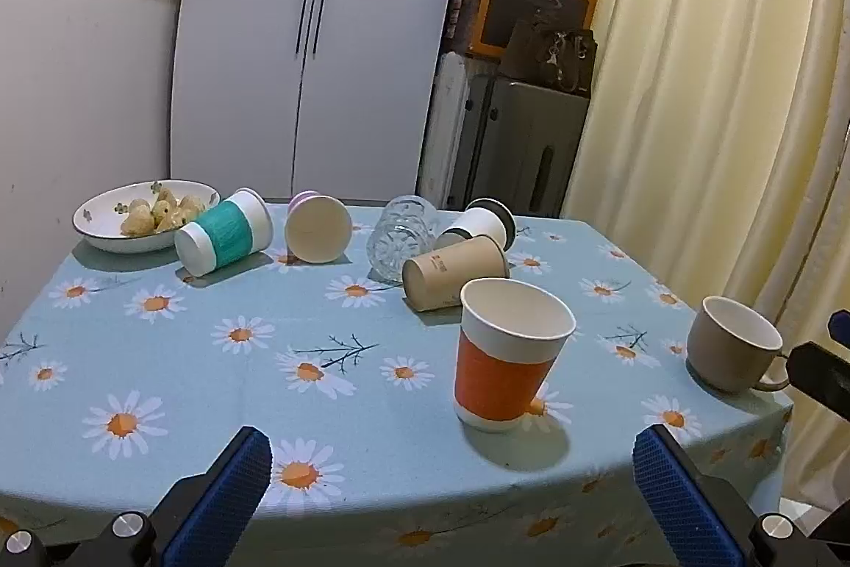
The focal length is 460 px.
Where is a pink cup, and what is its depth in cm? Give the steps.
Location: (319, 227)
Endpoints: (310, 263), (326, 195)
Apparent span = sqrt((326 - 310)^2 + (263 - 195)^2) = 70 px
True span: about 7.7 cm
Depth = focal length * true span / apparent span = 460 * 7.7 / 70 = 50.6 cm
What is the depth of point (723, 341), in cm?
38.1
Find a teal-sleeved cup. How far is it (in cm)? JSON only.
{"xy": [223, 242], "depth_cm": 41.1}
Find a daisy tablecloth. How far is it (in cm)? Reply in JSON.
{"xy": [218, 373], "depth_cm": 31.2}
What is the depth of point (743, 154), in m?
0.92
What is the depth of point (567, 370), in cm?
40.1
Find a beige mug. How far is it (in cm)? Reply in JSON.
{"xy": [733, 343], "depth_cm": 37.3}
